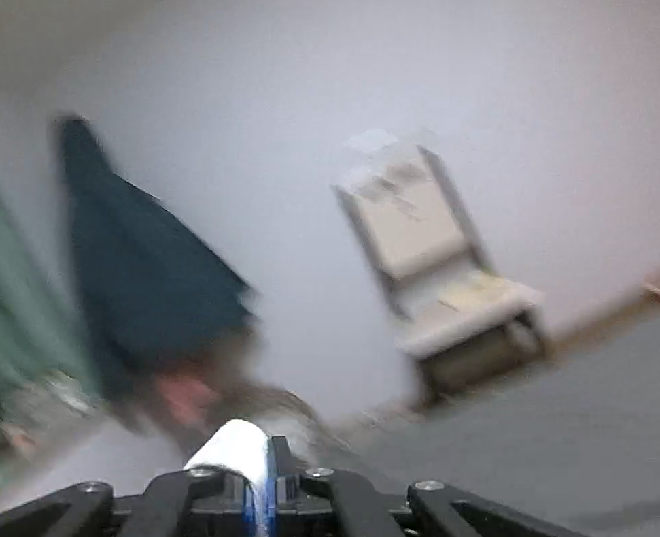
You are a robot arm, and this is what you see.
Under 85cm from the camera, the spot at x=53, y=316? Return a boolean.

false

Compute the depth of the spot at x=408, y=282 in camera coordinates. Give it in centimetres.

Roughly 171cm.

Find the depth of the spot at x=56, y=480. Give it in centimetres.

It's 118cm away.

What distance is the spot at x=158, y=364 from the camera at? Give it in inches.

59in, roughly.

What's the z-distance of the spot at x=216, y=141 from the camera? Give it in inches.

Around 69in.

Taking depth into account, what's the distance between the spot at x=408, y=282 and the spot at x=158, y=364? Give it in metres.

About 0.87m.

